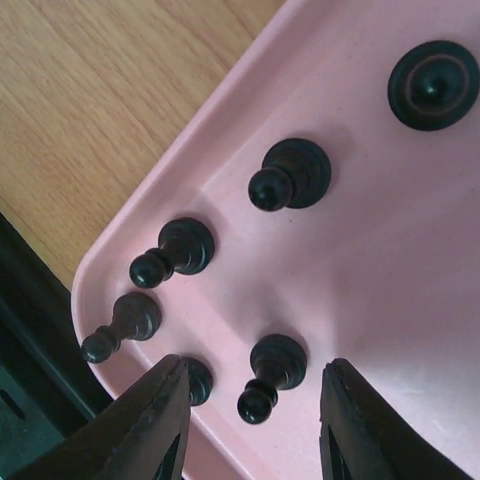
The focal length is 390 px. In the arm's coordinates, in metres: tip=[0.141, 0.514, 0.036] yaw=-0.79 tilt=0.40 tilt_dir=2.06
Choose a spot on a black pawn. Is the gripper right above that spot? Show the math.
Black pawn: pixel (277, 359)
Going straight down, the gripper lands at: (258, 378)
Error right in the image ≈ 0.001 m
Error up in the image ≈ 0.000 m
Image right, in the arm's axes = (cos(yaw), sin(yaw)) = (cos(-0.79), sin(-0.79)) = (0.704, -0.710)
Image up, in the arm's axes = (-sin(yaw), cos(yaw)) = (0.710, 0.704)
Move = error right × image right + error up × image up = 0.001 × (0.704, -0.710) + 0.000 × (0.710, 0.704) = (0.001, -0.001) m
Goal = tip + move = (0.141, 0.514) + (0.001, -0.001) = (0.142, 0.513) m
Length of the move = √(0.001² + (-0.001)²) = 0.001 m
Lined up (within 0.02 m)? 0.001 < 0.02, so yes
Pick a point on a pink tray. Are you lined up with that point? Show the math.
Pink tray: pixel (428, 272)
Going straight down, the gripper lands at: (258, 378)
Error right in the image ≈ 0.035 m
Error up in the image ≈ 0.028 m
Image right, in the arm's axes = (cos(yaw), sin(yaw)) = (cos(-0.79), sin(-0.79)) = (0.704, -0.710)
Image up, in the arm's axes = (-sin(yaw), cos(yaw)) = (0.710, 0.704)
Move = error right × image right + error up × image up = 0.035 × (0.704, -0.710) + 0.028 × (0.710, 0.704) = (0.045, -0.005) m
Goal = tip + move = (0.141, 0.514) + (0.045, -0.005) = (0.186, 0.509) m
Length of the move = √(0.045² + (-0.005)²) = 0.045 m
Lined up (within 0.02 m)? 0.045 ≥ 0.02, so no
